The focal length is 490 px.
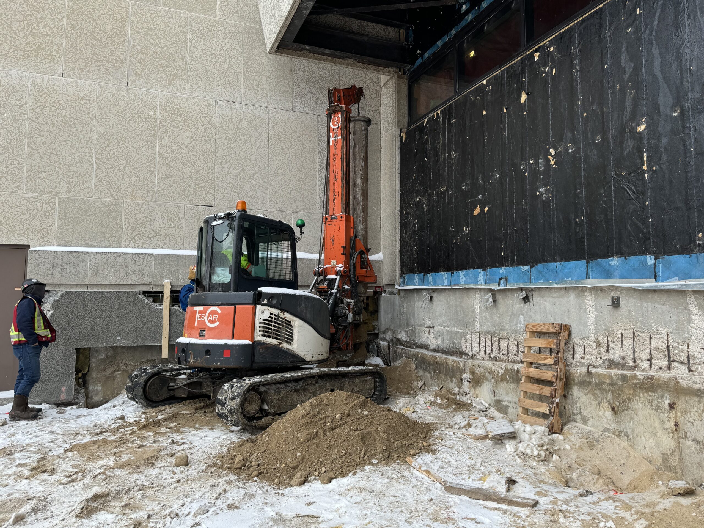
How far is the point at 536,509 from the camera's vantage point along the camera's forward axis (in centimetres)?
347

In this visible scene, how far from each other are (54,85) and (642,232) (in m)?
8.20

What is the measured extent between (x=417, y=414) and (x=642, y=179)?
3657 mm

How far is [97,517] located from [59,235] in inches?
209

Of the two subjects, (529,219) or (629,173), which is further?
(529,219)

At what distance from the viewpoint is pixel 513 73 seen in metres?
6.14

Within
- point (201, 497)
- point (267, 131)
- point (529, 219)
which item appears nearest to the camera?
point (201, 497)

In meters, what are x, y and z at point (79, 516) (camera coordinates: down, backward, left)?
(1.74, -3.35, 1.88)

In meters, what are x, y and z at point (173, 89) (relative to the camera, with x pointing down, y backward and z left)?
(-2.93, -8.14, 2.99)

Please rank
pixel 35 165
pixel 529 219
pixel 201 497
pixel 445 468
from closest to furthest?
pixel 201 497 → pixel 445 468 → pixel 529 219 → pixel 35 165

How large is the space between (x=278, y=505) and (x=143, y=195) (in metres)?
5.93

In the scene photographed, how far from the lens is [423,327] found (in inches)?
304

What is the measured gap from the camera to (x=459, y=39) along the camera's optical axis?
745cm

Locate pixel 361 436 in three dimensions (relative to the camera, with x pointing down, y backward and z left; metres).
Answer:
(1.63, -4.58, -0.09)

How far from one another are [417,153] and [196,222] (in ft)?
13.0

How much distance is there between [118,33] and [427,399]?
7432 millimetres

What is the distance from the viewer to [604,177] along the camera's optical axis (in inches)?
191

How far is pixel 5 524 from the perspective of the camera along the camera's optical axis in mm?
3250

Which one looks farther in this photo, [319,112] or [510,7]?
[319,112]

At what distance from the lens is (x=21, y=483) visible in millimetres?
3998

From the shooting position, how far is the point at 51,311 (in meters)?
7.08

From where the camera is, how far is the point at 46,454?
4.77m

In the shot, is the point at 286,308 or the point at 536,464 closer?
the point at 536,464
